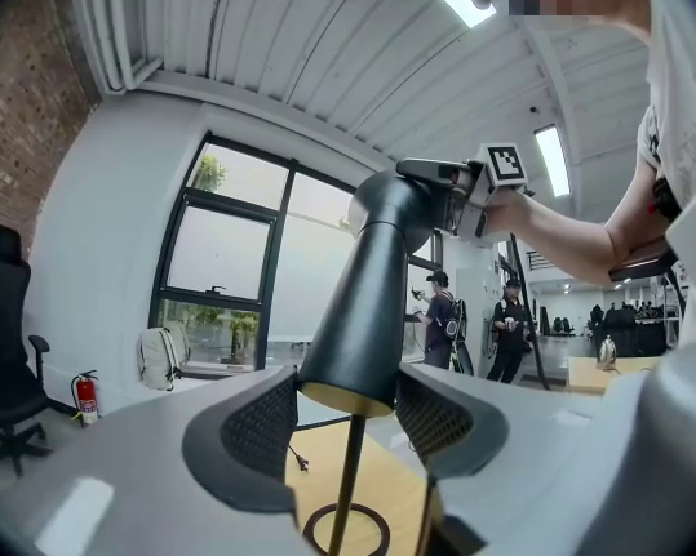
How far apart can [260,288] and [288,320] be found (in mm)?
403

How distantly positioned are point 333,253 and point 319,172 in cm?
96.4

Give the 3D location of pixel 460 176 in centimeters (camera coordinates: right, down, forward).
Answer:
(16.2, -14.5, 23.7)

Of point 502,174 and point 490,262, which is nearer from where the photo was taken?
point 502,174

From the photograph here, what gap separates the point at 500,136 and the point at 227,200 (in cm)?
273.4

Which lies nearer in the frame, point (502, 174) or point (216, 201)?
point (502, 174)

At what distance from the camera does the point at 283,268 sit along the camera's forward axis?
5.818 ft

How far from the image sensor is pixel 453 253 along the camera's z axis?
303.1cm

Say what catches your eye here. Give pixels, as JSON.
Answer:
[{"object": "thin stem", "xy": [346, 484]}]

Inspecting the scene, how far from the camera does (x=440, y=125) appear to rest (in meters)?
1.515

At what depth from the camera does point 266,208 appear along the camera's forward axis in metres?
1.671

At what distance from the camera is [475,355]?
238.3 centimetres

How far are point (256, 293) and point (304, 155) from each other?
147.0 centimetres

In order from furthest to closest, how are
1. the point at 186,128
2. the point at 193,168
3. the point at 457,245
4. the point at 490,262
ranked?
the point at 490,262
the point at 457,245
the point at 193,168
the point at 186,128

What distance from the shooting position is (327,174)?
208.5 cm

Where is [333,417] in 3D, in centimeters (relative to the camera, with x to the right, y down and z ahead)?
(-12.8, 128.9, 158.7)

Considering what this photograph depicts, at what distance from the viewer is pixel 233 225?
1540 millimetres

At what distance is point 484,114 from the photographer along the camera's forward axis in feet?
4.060
